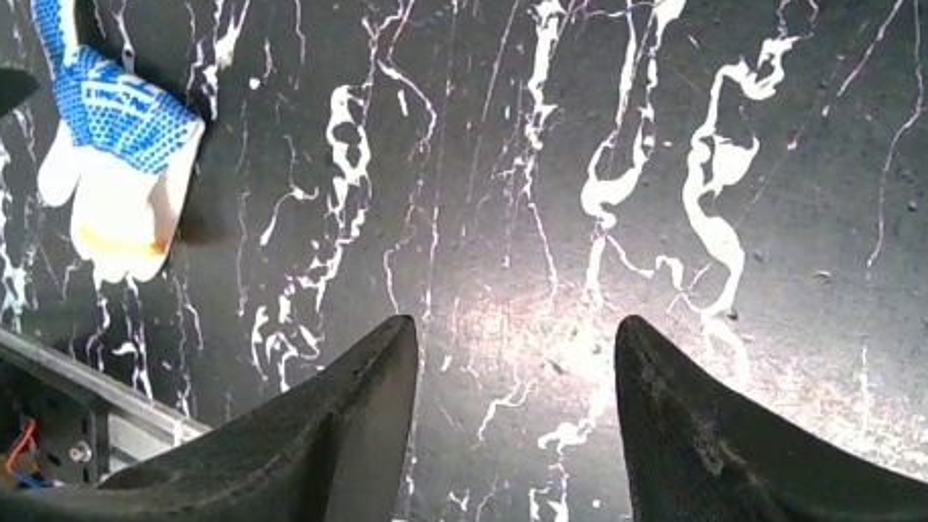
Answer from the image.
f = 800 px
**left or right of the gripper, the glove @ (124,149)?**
left

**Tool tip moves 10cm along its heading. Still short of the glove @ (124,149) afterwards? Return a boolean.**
true

